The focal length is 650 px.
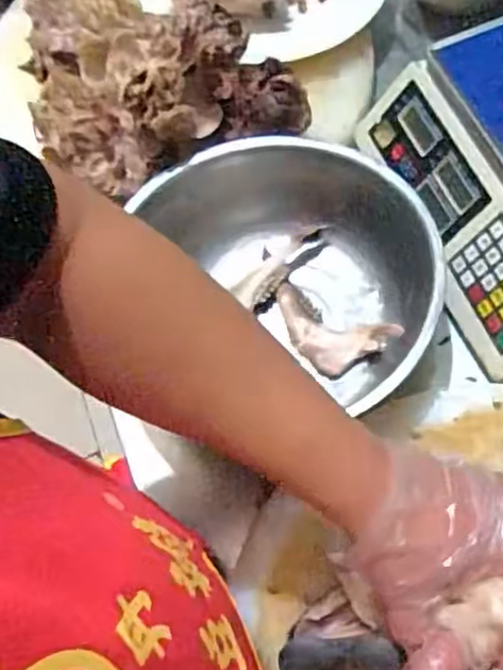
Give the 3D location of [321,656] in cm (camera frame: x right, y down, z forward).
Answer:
(5.3, 23.3, 45.6)

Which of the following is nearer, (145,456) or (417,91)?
(145,456)

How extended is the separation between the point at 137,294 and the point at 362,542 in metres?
0.194

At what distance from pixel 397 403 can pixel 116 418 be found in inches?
9.63

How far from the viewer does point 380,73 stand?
2.746 ft

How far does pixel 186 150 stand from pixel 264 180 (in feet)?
0.257

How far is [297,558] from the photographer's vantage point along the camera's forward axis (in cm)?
52.5

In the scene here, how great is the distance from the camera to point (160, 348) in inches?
14.63

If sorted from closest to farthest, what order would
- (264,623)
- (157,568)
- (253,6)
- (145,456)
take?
(157,568) → (264,623) → (145,456) → (253,6)

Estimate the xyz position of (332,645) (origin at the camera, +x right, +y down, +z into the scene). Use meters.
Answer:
(0.061, 0.229, 0.462)

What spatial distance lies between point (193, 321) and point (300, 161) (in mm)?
332

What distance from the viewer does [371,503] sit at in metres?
0.377

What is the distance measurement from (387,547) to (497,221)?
34.7 centimetres

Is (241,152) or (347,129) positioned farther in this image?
(347,129)

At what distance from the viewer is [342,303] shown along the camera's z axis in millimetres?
671

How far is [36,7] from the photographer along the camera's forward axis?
0.759 m

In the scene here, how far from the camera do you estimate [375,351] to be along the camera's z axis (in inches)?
24.04

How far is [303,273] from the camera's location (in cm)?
68.3

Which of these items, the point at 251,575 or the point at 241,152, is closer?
the point at 251,575

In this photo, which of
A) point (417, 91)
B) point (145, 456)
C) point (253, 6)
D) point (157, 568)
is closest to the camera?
point (157, 568)

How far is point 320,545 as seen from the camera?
52.3 centimetres

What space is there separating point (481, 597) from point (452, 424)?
196mm

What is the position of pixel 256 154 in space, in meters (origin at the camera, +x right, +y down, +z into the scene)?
(0.012, -0.172, 0.654)
